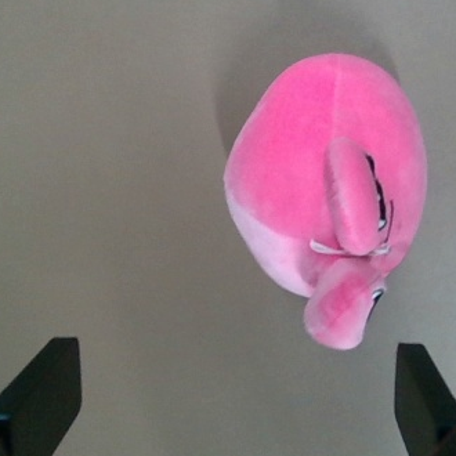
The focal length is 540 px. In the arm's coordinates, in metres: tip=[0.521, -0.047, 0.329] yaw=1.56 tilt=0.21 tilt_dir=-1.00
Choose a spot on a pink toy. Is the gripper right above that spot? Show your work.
Pink toy: pixel (328, 167)
Where the gripper would land: (302, 220)
Error right in the picture ≈ 0.018 m
Error up in the picture ≈ 0.037 m
Picture right, in the arm's axes = (cos(yaw), sin(yaw)) = (cos(1.56), sin(1.56)) = (0.011, 1.000)
Picture up, in the arm's axes = (-sin(yaw), cos(yaw)) = (-1.000, 0.011)
Move = error right × picture right + error up × picture up = 0.018 × (0.011, 1.000) + 0.037 × (-1.000, 0.011) = (-0.037, 0.018) m
New position = tip + move = (0.521, -0.047) + (-0.037, 0.018) = (0.484, -0.029) m
Distance to move = √((-0.037)² + 0.018²) = 0.041 m
Lined up (within 0.02 m)? 0.041 ≥ 0.02, so no
